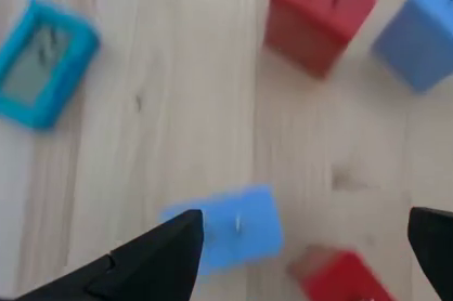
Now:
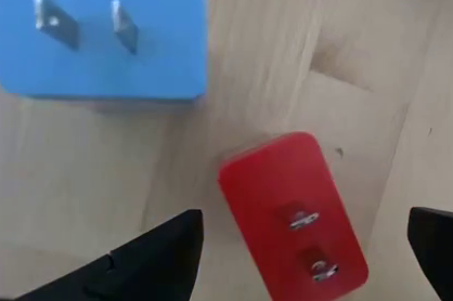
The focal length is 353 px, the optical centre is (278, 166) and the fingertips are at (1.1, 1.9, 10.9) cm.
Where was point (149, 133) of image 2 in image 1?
[242, 274]
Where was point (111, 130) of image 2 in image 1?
[225, 279]
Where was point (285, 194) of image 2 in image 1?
[348, 291]
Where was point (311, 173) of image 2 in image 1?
[362, 275]
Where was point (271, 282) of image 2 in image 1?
out of view
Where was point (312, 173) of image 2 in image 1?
[362, 275]
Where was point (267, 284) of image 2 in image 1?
out of view
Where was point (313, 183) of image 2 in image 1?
[364, 281]
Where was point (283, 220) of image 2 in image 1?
out of view
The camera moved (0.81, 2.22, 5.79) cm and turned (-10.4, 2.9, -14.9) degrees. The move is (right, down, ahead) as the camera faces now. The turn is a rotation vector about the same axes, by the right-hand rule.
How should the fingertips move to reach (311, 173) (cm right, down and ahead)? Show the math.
Same point in image 1: (362, 275)
Lens distortion: small
Without the rotation = (362, 275) rotated by (10.4, -2.9, 14.9) degrees = (319, 222)
Disparity in y = 222 - 173 = 49 px
Pixels from centre = 222 - 166 = 56 px
Depth = (focal length * move down - pixels from centre * move ahead) / disparity = (353 * 2.22 - 56 * 5.79) / 49 = (783.66 - 324.24) / 49 = 459.42 / 49 = 9.4 cm
Right of the camera = (x - centre x) * depth / focal length = (311 - 278) * 9.4 / 353 = 0.9 cm
Down from the camera = (y - centre y) * depth / focal length = (173 - 166) * 9.4 / 353 = 0.2 cm
Offset = (right, down, depth) - fingertips = (0.9, 0.2, 9.4) - (1.1, 1.9, 10.9) = (-0.2, -1.7, -1.5) cm
Between the fingers? no
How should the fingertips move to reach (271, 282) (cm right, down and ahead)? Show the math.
Same point in image 1: out of view, so can't triangulate
Depth ~ 9.3 cm
Right of the camera = (x - centre x) * depth / focal length = (271 - 278) * 9.3 / 353 = -0.2 cm
Down from the camera = (y - centre y) * depth / focal length = (282 - 166) * 9.3 / 353 = 3.1 cm
Offset = (right, down, depth) - fingertips = (-0.2, 3.1, 9.3) - (1.1, 1.9, 10.9) = (-1.3, 1.2, -1.6) cm
Between the fingers? yes
